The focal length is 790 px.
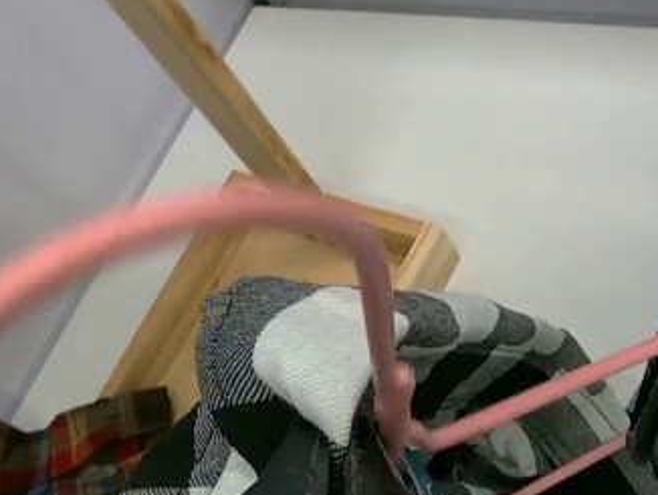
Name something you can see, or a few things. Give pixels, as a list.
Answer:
- shirt (319,354)
- pink wire hanger (77,261)

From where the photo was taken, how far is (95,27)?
2.785 ft

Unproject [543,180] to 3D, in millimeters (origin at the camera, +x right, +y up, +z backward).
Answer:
(182, 55, -678)

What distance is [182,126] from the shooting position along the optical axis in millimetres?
938

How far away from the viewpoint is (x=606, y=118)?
68.3 cm

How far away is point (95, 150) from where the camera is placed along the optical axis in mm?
878

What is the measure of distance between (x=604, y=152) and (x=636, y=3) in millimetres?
180

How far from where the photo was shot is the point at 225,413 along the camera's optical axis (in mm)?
152

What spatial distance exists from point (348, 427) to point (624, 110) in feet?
2.039

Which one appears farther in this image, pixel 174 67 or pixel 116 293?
pixel 116 293

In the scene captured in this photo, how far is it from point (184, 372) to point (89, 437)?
105 mm

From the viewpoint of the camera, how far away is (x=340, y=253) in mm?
718

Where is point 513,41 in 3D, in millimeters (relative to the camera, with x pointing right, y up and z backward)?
(176, 194, -772)

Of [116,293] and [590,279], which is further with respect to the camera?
[116,293]

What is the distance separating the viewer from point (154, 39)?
521mm

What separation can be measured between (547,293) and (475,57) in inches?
10.78

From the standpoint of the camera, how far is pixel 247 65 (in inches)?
36.62

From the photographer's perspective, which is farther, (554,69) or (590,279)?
(554,69)
